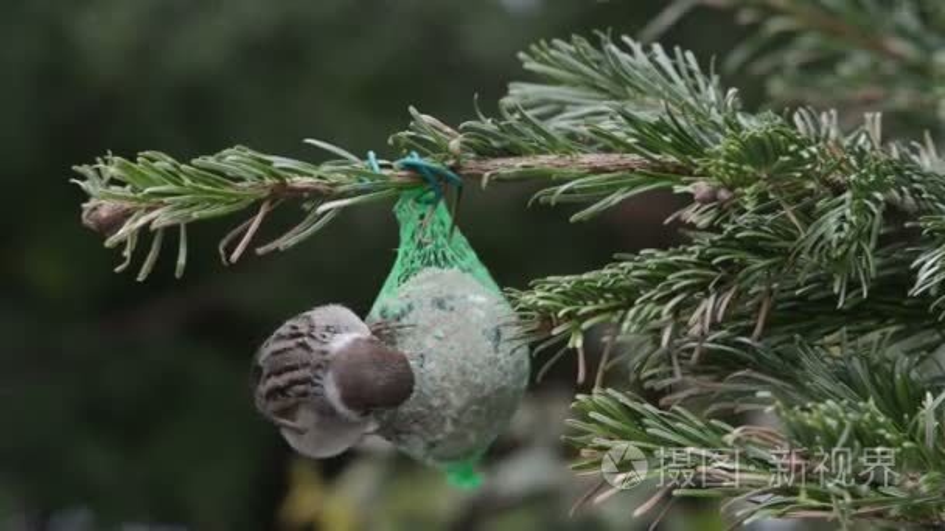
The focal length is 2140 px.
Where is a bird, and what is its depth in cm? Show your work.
Pixel: (327, 379)
Endpoints: (254, 396), (409, 362)
Size in the image = sqrt((409 - 254)^2 + (396 - 362)^2) = 159 px
Actual size: about 6.6 cm
Depth = focal length * actual size / size in the image = 2140 * 6.6 / 159 = 88.8 cm
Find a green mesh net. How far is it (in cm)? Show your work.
Pixel: (446, 345)
Endpoints: (425, 190), (468, 485)
Size in the image = sqrt((468 - 425)^2 + (485 - 190)^2) = 298 px
Actual size: about 13.2 cm
Depth = focal length * actual size / size in the image = 2140 * 13.2 / 298 = 94.8 cm
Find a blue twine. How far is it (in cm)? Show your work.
Pixel: (423, 171)
Endpoints: (367, 154), (462, 185)
Size in the image = sqrt((462 - 367)^2 + (185 - 154)^2) = 100 px
Actual size: about 4.0 cm
Depth = focal length * actual size / size in the image = 2140 * 4.0 / 100 = 85.6 cm
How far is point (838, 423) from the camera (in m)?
0.740
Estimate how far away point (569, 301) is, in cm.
83.7
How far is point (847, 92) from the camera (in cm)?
117.0
